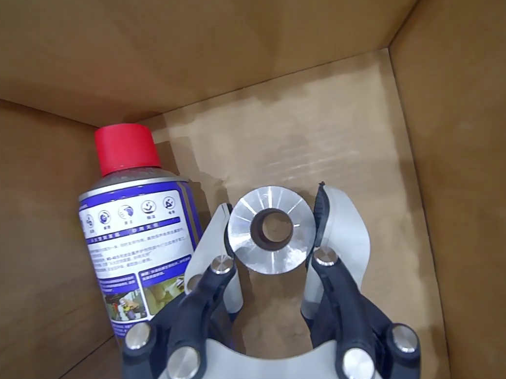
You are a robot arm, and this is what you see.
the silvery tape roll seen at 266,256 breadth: 4.1 centimetres
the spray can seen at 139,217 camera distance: 11.7 centimetres
